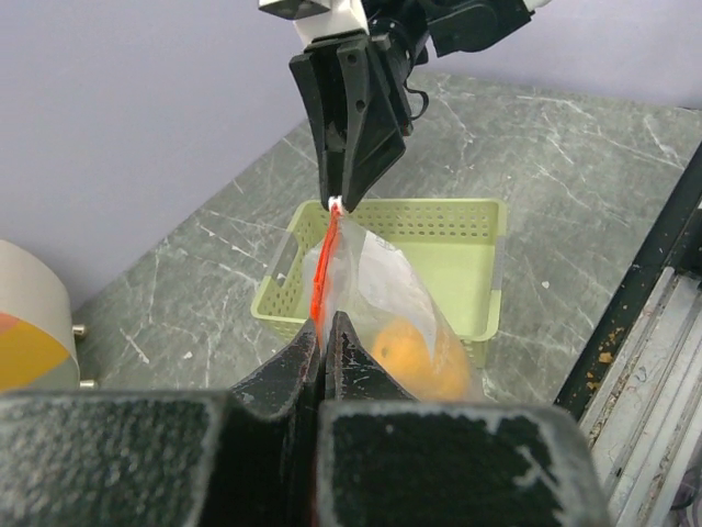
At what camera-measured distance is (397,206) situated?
1.966 feet

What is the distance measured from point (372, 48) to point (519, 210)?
1.343ft

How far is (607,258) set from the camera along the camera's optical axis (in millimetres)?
549

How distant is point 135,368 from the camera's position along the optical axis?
0.631m

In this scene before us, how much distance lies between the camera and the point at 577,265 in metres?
0.554

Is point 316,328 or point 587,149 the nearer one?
point 316,328

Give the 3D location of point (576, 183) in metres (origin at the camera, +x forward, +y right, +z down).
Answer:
(0.643, 0.341, -0.124)

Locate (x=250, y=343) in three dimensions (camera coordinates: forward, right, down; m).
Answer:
(0.607, -0.140, 0.108)

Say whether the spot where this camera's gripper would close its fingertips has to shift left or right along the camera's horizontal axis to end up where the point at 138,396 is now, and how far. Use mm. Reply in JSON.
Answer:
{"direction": "left", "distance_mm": 19}

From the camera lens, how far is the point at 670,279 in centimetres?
50.9

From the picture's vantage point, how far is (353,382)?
3.30 inches

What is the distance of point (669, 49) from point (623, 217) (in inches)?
13.28

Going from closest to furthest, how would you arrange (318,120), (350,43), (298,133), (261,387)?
(261,387)
(350,43)
(318,120)
(298,133)

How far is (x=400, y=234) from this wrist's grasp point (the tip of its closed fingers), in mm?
496

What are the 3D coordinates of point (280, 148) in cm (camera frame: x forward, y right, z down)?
(91.4, -14.9, -25.0)

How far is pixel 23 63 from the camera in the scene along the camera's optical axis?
56.3cm

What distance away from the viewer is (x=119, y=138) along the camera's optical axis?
689 millimetres

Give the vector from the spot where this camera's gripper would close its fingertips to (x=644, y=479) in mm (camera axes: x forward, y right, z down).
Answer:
(243, 271, 178)

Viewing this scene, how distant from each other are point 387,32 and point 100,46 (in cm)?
49.5

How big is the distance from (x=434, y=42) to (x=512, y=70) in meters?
0.627

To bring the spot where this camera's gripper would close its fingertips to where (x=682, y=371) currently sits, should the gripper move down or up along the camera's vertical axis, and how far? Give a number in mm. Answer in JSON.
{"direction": "down", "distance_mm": 90}

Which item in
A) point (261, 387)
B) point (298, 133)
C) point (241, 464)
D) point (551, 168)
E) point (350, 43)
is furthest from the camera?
point (298, 133)

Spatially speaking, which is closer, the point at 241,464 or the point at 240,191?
the point at 241,464

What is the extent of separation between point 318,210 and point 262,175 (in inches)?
10.75

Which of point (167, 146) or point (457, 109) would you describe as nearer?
point (167, 146)

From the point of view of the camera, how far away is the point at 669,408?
423 mm

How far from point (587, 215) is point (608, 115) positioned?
0.245 m
